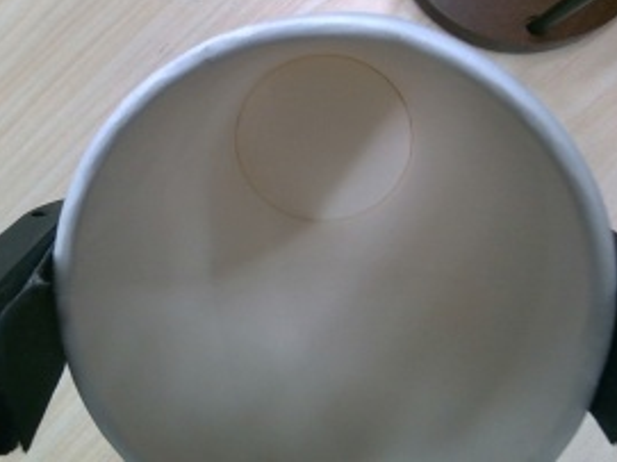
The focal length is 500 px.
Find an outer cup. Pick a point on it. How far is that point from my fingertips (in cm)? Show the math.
Where the fingertips would meet: at (290, 221), depth: about 11.4 cm
Outer cup: at (338, 274), depth: about 12.2 cm
Forward = object depth - fingertip depth = 12.2 - 11.4 = 0.8 cm
Right of the fingertips: about 1.3 cm
Down from the fingertips: about 1.4 cm
Total distance = sqrt(forward^2 + right^2 + down^2) = sqrt(0.8^2 + 1.3^2 + 1.4^2) = 2.1 cm
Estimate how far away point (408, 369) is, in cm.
9.2
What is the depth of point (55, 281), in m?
0.07
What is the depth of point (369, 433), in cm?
8.7
